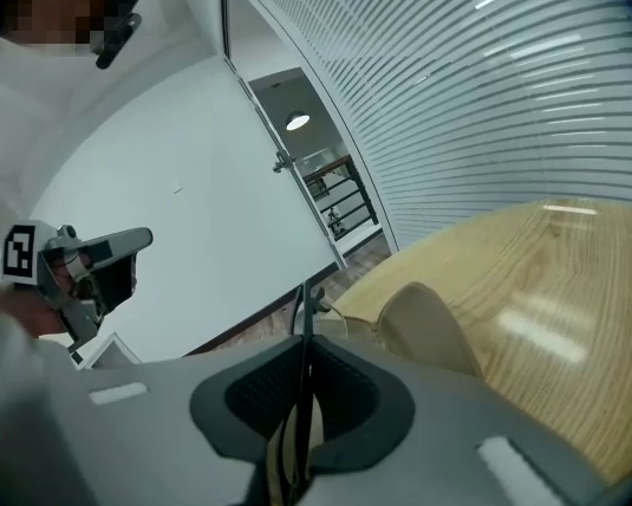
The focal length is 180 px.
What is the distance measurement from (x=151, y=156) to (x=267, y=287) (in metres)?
1.581

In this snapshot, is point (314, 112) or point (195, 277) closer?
point (195, 277)

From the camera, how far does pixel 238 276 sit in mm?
1512

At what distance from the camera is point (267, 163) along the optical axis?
1.390 meters

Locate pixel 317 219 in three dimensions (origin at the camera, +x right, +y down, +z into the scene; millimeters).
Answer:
(12, -311, 1626)

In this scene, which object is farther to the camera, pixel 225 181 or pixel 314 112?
pixel 314 112

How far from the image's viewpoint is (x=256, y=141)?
131.7 centimetres

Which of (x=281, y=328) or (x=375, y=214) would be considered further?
(x=375, y=214)

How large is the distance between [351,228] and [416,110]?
1.864 meters

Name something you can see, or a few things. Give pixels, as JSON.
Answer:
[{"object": "glasses", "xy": [303, 305]}]

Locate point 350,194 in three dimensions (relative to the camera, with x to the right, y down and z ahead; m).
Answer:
(0.414, -0.699, 2.060)

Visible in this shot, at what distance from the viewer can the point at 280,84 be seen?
6.514 feet

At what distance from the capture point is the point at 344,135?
0.627m

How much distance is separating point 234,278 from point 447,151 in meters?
1.642

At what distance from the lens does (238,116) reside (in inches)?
47.77

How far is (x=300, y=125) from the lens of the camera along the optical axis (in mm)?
2894

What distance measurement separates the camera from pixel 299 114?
2698mm

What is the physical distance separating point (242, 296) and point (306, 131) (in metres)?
3.063
